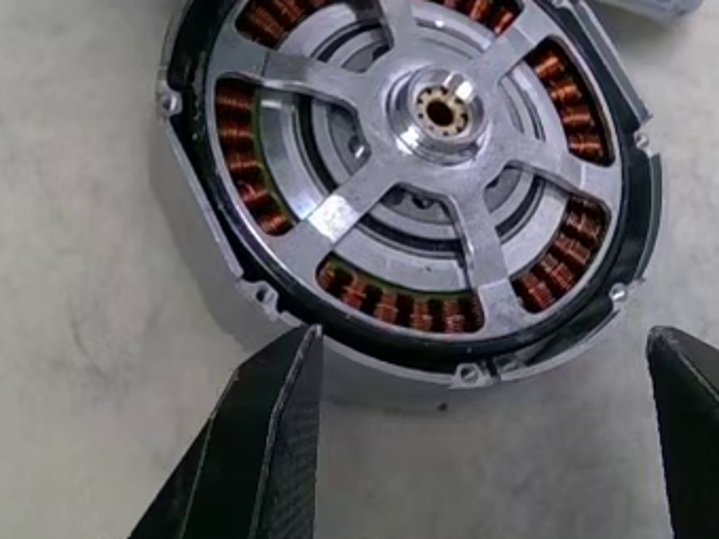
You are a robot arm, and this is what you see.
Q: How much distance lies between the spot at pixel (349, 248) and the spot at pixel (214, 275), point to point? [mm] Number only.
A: 23
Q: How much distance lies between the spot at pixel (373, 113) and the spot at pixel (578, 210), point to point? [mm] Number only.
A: 42
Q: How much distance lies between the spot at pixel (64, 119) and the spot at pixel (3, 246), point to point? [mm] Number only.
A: 26
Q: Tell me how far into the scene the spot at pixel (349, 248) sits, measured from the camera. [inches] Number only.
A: 5.2
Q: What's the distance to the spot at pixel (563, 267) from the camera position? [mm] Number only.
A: 144
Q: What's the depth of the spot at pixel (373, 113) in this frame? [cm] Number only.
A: 13.9
